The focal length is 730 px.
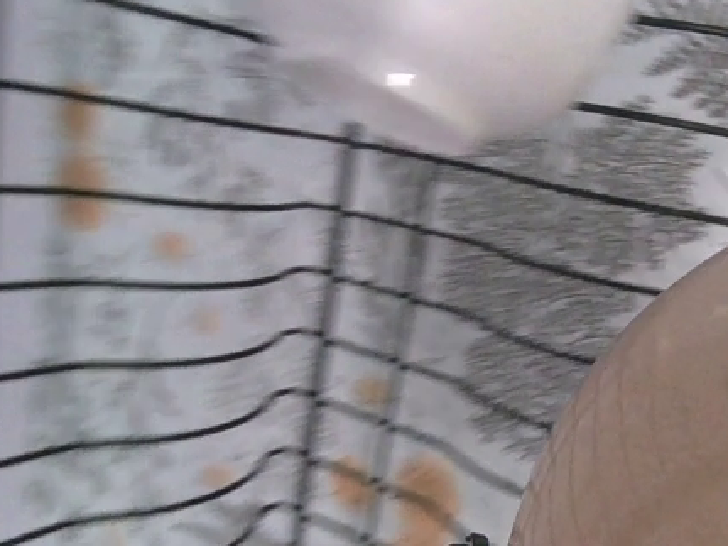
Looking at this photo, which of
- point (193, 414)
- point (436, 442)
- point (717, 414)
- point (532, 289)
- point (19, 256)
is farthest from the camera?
point (19, 256)

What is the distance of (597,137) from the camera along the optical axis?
0.256 m

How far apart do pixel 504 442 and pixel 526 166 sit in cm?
10.9

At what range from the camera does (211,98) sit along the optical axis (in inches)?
14.17

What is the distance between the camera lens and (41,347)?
44.7cm

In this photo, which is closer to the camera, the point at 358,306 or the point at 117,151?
the point at 358,306

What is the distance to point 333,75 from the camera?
194mm

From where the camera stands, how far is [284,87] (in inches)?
13.19

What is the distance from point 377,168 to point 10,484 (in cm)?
30.2

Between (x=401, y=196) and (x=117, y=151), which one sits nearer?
(x=401, y=196)

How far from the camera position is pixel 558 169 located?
0.266 m

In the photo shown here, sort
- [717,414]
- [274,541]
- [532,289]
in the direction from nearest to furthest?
[717,414] → [532,289] → [274,541]

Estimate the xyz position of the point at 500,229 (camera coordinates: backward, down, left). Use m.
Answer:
(-0.281, -0.017, -0.054)

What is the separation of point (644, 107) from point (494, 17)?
101 millimetres

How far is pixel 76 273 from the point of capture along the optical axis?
425 millimetres

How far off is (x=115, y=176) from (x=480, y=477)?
0.785ft

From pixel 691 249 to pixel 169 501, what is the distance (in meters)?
0.297

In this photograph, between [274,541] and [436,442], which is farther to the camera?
[274,541]

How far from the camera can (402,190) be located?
12.00 inches

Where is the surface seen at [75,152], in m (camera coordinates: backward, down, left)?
(-0.416, -0.061, 0.145)

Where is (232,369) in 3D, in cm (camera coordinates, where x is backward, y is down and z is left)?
(-36.8, 4.7, 6.1)

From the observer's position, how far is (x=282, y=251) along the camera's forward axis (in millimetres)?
344

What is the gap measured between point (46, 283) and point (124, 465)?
0.358 ft
